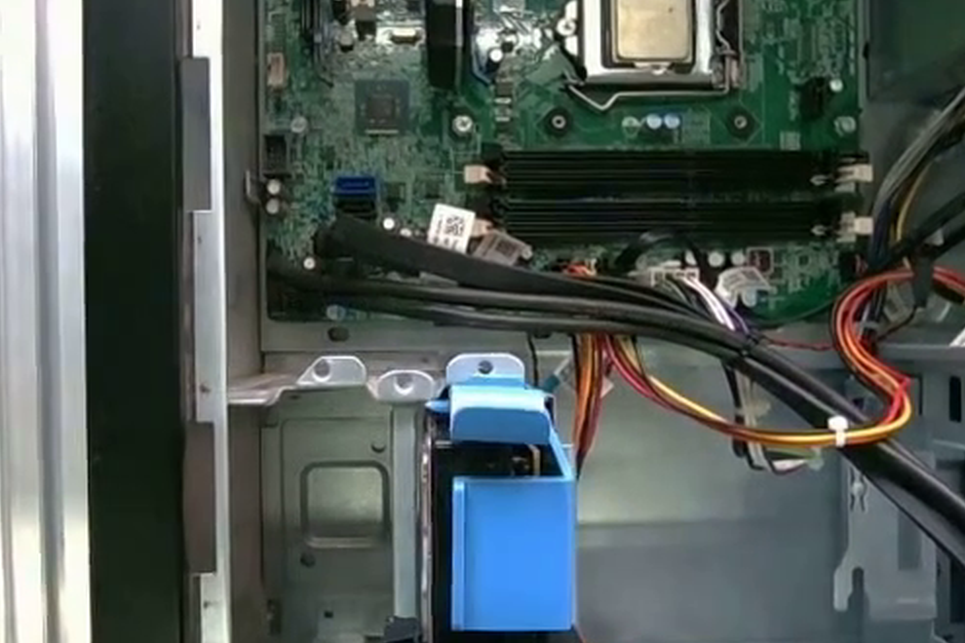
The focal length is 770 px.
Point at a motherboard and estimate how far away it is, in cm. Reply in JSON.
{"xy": [537, 67], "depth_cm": 31.4}
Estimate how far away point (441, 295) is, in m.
0.24
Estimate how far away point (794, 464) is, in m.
0.29
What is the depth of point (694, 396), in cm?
33.3
